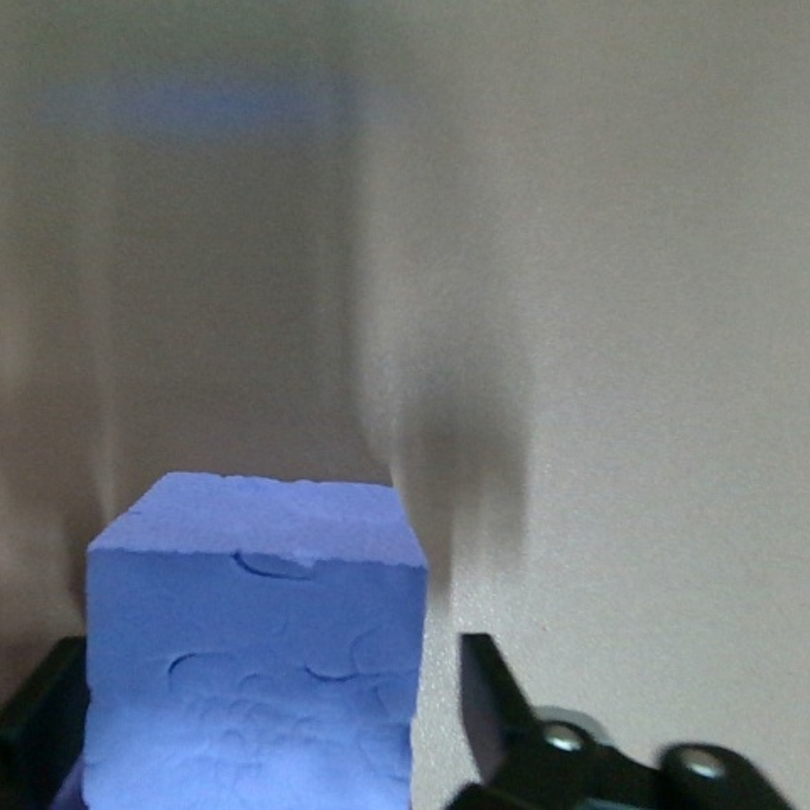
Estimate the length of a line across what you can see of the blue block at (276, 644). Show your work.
True size ≈ 5.9 cm
Edge pixels: (88, 640), (420, 648)
Size in pixels = √((420 − 88)² + (648 − 640)²) = 332 px
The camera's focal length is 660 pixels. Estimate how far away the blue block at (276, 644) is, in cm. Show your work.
Depth = focal length × true size / size in pixels = 660 × 5.9 / 332 = 11.7 cm
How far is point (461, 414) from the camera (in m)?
0.167
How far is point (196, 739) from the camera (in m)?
0.117
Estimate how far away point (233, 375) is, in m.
0.166
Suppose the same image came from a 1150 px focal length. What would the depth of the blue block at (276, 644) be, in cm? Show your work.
Depth = focal length × true size / size in pixels = 1150 × 5.9 / 332 = 20.4 cm
